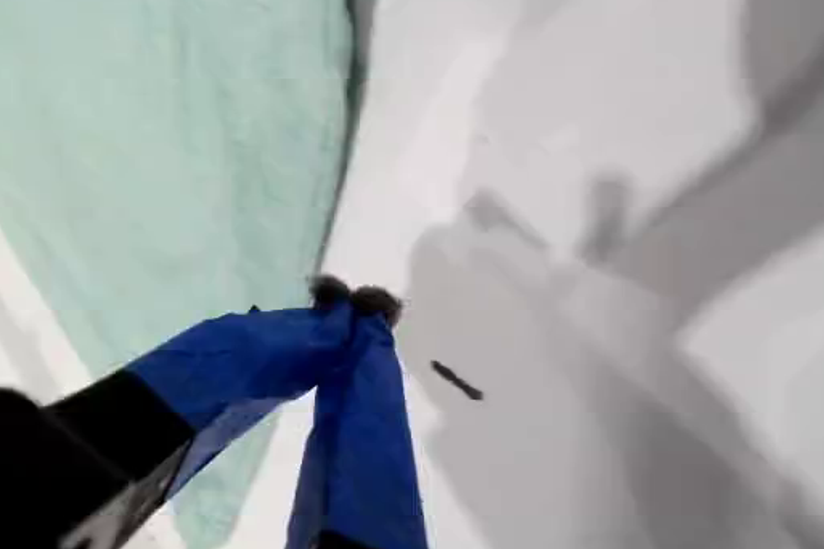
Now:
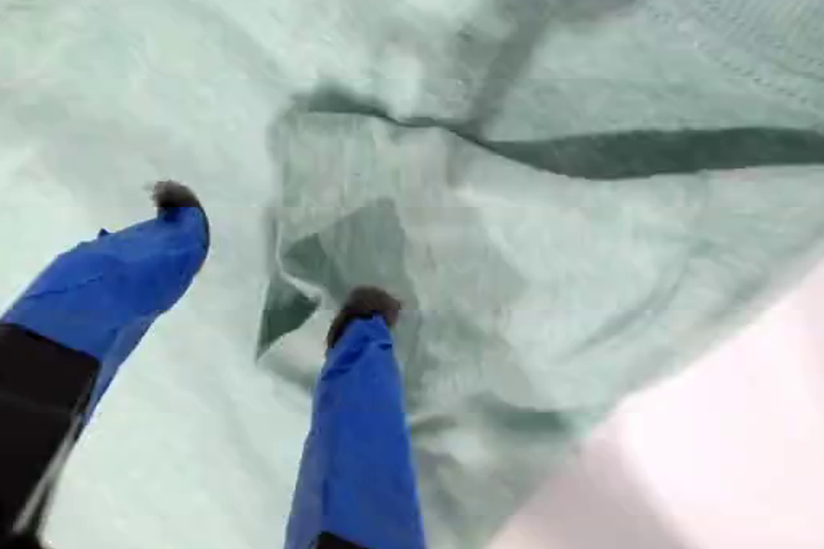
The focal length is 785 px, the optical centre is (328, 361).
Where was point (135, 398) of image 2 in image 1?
[96, 12]
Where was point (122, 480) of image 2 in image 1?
[95, 125]
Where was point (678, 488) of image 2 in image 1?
out of view
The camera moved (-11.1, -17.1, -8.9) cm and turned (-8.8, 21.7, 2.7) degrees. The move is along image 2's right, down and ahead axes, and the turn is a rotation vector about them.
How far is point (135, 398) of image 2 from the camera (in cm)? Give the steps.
Same point in image 1: (96, 12)
Lens distortion: small
Corrected for the turn = (96, 12) rotated by (8.8, -21.7, -2.7) degrees = (-366, -231)
Parallax in y = -231 - 398 = -629 px
Pixels from centre = -231 - 361 = -592 px
Depth = (focal length × move down - pixels from centre × move ahead) / parallax = (785 × (-17.1) - (-592) × (-8.9)) / (-629) = (-13423.5 - 5268.8) / (-629) = -18692.3 / (-629) = 29.7 cm
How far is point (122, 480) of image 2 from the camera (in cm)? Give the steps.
Same point in image 1: (95, 125)
Lens distortion: small
Corrected for the turn = (95, 125) rotated by (8.8, -21.7, -2.7) degrees = (-344, -67)
Parallax in y = -67 - 480 = -547 px
Pixels from centre = -67 - 361 = -428 px
Depth = (focal length × move down - pixels from centre × move ahead) / parallax = (785 × (-17.1) - (-428) × (-8.9)) / (-547) = (-13423.5 - 3809.2) / (-547) = -17232.7 / (-547) = 31.5 cm
